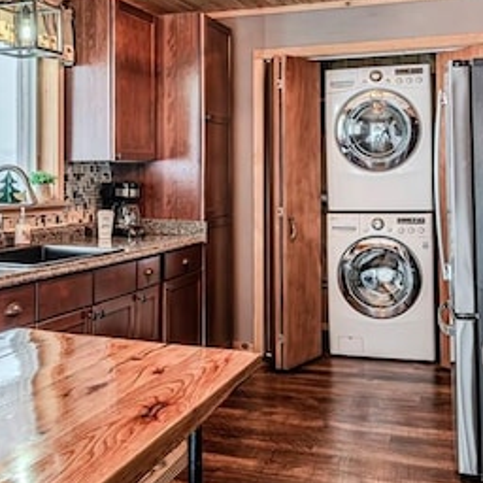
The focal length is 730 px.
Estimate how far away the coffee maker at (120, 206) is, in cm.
453.1
